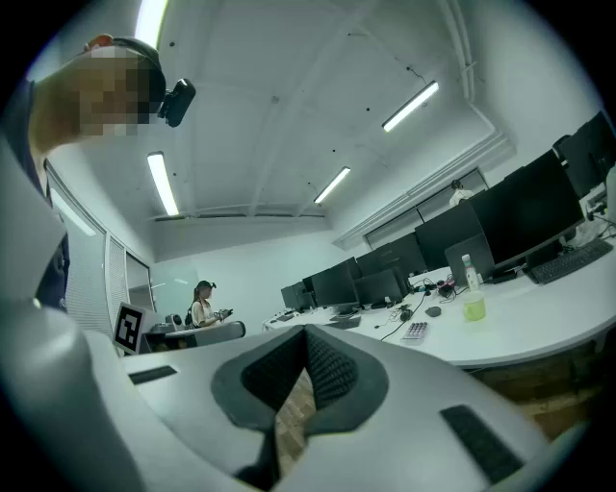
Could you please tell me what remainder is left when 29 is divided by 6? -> A remainder of 5
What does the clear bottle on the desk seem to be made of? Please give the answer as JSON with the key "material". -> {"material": "plastic"}
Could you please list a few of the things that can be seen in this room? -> Monitors, desks, people, ceiling lights, a keyboard
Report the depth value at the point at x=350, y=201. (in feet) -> 13
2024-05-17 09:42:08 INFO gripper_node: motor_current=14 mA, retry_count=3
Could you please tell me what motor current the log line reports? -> The log line reports a motor current of 14 mA.
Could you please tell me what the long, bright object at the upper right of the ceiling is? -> It is a ceiling light.
